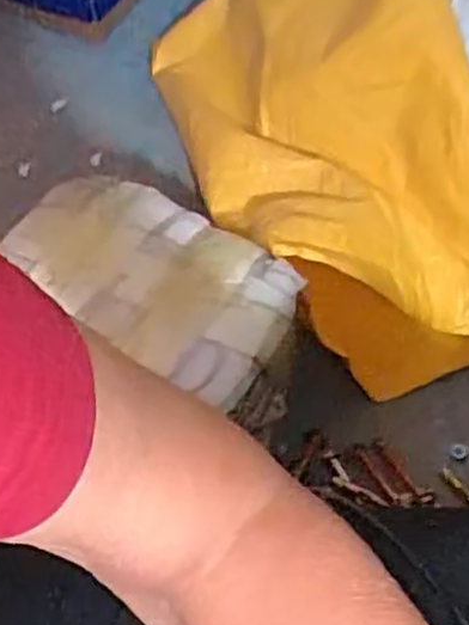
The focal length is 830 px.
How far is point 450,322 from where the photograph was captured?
853 mm

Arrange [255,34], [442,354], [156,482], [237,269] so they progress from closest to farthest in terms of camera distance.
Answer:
[156,482] < [237,269] < [442,354] < [255,34]

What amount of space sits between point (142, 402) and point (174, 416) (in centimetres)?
1.6

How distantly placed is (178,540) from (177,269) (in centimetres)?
49.0

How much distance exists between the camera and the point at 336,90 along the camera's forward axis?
0.95 meters

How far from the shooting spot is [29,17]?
1123 millimetres

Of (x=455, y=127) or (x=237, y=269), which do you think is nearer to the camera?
(x=237, y=269)

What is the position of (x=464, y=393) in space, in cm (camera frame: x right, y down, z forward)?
(25.2, 8.9, 88.0)

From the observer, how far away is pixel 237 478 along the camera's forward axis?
29.6 centimetres

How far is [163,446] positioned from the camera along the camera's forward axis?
27.8cm

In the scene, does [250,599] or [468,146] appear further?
[468,146]

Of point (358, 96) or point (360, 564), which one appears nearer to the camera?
point (360, 564)

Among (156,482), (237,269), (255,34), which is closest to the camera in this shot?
(156,482)

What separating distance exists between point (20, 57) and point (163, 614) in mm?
926

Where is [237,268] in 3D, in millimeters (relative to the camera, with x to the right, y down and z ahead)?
(4, -38, 744)

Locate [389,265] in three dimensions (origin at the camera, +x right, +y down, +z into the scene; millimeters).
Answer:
(155, -46, 823)

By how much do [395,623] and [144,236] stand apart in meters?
0.54

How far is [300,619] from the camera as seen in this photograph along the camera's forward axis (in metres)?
0.27

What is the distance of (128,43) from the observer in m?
1.09

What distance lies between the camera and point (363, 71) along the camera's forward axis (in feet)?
2.98

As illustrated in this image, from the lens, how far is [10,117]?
1.13 metres

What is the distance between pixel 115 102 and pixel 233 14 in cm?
18.1

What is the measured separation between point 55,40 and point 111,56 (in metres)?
0.08
